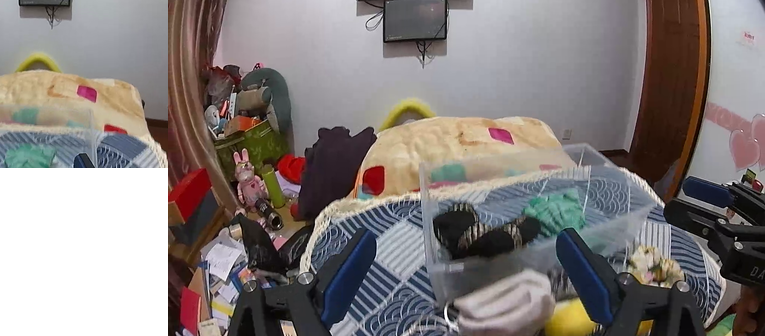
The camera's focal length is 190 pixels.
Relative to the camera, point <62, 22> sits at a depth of 1.5 m.
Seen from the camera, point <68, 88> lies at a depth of 0.8 m.
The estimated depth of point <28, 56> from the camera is 1.6 m.
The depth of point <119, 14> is 1.5 m.
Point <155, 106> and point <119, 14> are 0.9 m apart.
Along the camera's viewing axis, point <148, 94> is 1.7 m out.
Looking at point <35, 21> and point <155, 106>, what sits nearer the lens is point <35, 21>.
